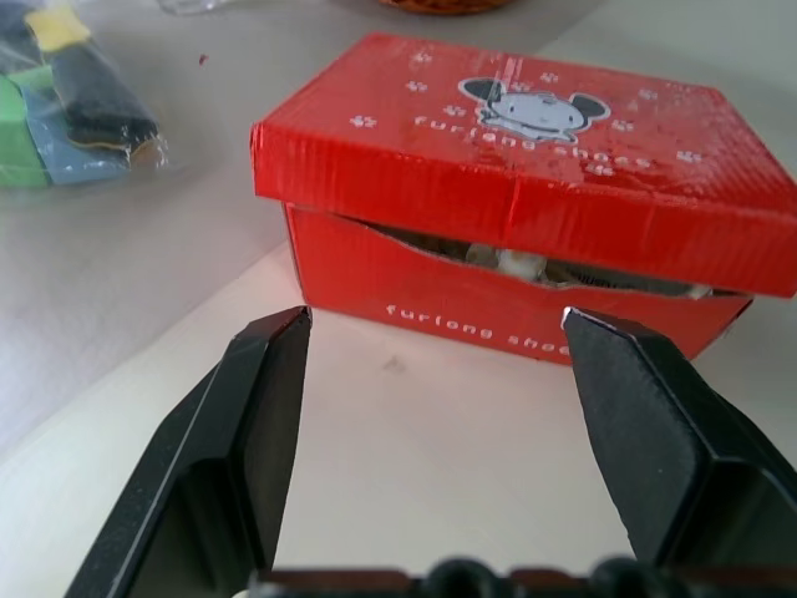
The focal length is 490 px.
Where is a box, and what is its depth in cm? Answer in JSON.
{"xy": [588, 167], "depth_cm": 17.5}
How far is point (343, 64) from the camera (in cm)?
23.8
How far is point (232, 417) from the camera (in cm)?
6.5
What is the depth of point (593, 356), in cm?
9.2
